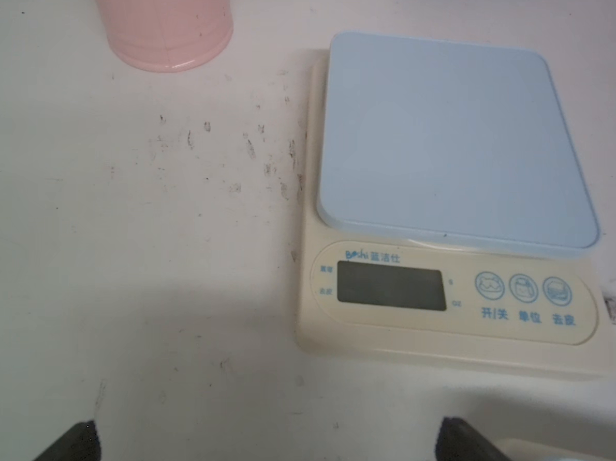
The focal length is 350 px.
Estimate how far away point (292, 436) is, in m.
0.148
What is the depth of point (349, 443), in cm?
14.7
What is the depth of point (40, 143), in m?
0.214
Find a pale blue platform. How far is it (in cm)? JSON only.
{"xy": [451, 165], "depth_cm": 16.9}
